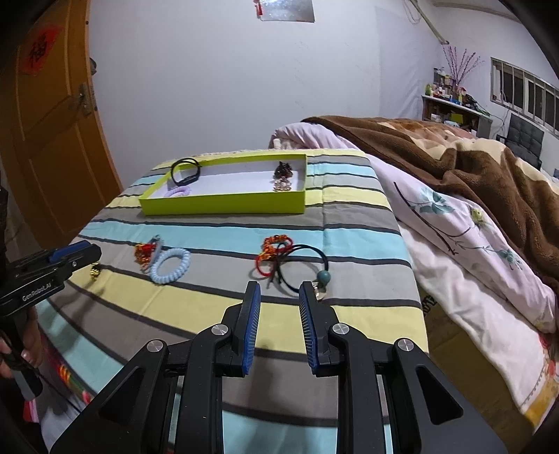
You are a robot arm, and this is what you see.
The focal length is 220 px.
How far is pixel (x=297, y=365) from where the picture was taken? 139 mm
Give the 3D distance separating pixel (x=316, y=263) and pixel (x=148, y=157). 1427 mm
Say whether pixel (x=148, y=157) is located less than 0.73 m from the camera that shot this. no
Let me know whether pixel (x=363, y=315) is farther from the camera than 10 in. no
